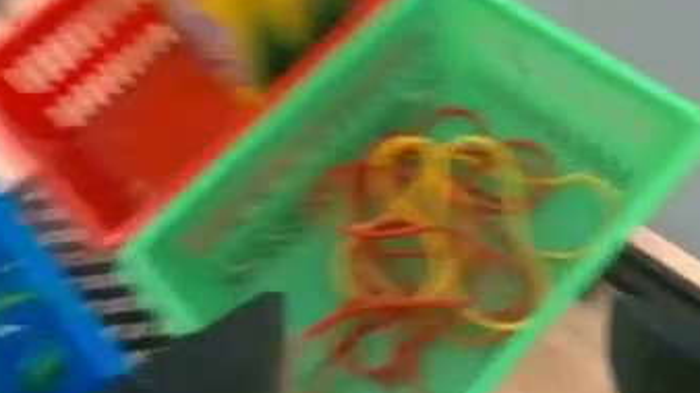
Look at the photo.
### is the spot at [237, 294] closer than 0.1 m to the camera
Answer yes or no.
no

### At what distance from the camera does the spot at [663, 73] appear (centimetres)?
around 137 cm

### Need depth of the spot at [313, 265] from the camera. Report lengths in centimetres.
around 26 cm

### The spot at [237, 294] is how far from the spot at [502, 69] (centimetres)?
around 13 cm

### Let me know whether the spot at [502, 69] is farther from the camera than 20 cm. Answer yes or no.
yes

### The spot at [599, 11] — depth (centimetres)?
around 148 cm

